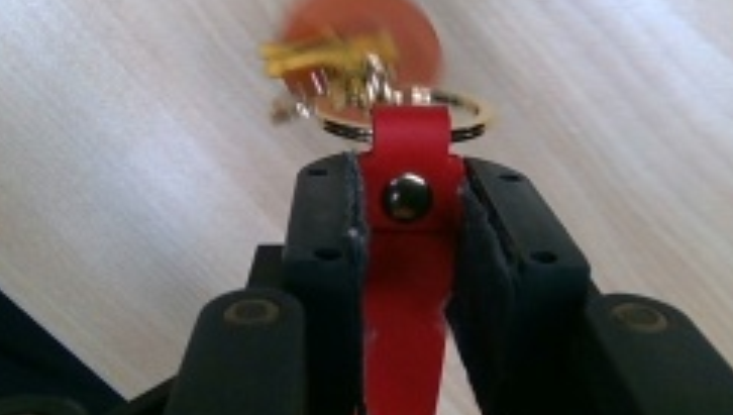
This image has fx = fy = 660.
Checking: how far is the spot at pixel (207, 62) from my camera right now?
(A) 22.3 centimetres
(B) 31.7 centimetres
A
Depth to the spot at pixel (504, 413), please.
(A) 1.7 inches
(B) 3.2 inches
B
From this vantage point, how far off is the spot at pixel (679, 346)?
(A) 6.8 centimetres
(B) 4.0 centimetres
A
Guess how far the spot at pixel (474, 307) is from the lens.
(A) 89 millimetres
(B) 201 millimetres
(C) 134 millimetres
A
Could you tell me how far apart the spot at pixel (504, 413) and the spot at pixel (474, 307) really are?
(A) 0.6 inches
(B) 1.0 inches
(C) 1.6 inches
A
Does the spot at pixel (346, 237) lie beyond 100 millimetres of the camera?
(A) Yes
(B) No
B
